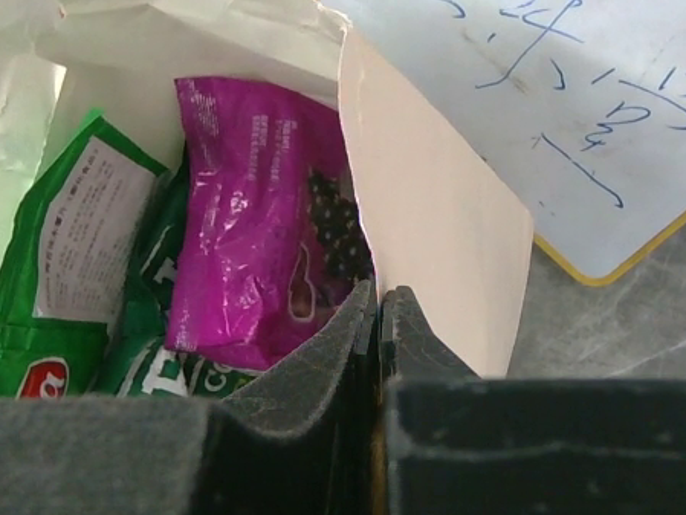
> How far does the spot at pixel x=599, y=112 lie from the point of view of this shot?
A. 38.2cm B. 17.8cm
A. 38.2cm
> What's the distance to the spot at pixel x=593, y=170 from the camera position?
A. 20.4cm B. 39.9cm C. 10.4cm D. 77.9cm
B. 39.9cm
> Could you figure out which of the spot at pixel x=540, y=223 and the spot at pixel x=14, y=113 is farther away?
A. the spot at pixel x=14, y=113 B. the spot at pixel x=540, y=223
B. the spot at pixel x=540, y=223
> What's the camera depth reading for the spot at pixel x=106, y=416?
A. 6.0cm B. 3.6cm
B. 3.6cm
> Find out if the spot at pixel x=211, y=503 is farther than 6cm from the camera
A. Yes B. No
B. No
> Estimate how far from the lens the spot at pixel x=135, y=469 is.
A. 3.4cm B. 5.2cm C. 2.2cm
A. 3.4cm
